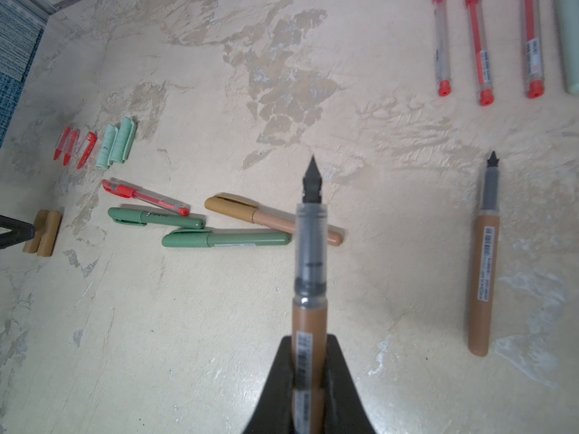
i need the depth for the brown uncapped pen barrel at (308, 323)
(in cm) 7.2cm.
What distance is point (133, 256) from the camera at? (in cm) 28.8cm.
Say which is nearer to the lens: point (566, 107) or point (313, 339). Point (313, 339).
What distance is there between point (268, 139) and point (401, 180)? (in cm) 13.1cm.
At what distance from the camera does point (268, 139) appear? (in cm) 24.3cm.
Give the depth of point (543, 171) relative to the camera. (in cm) 14.6cm.
